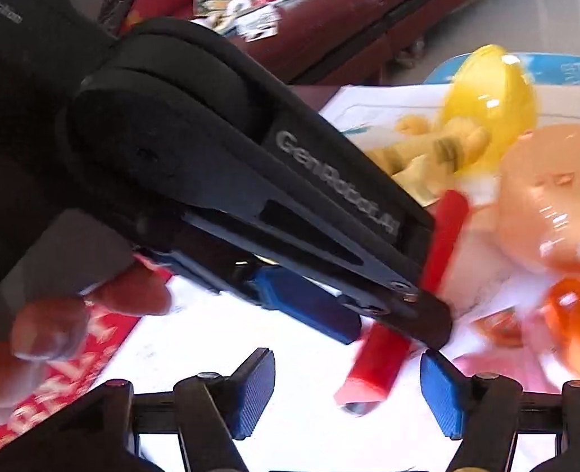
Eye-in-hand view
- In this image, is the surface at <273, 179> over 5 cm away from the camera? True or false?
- true
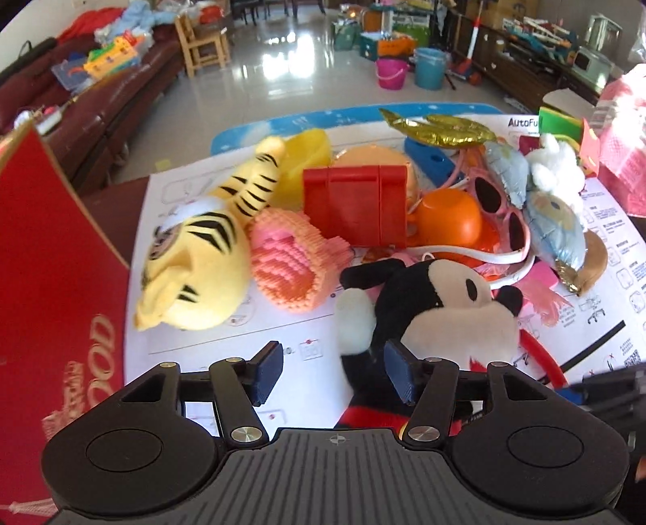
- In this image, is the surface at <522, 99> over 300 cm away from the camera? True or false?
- false
